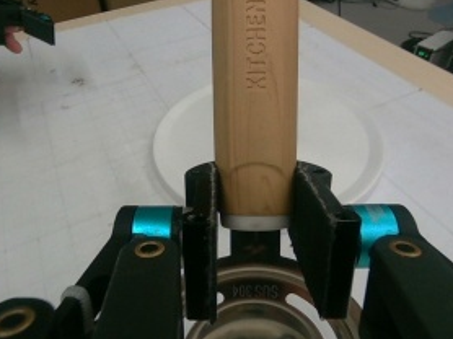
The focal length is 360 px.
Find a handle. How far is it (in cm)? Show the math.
Pixel: (253, 7)
Endpoints: (214, 107), (295, 107)
Apparent size = 295 - 214 = 81 px
Real size ≈ 2.3 cm
Depth = focal length * real size / apparent size = 360 * 2.3 / 81 = 10.2 cm
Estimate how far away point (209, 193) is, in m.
0.087
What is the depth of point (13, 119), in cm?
38.9
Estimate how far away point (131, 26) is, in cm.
55.1
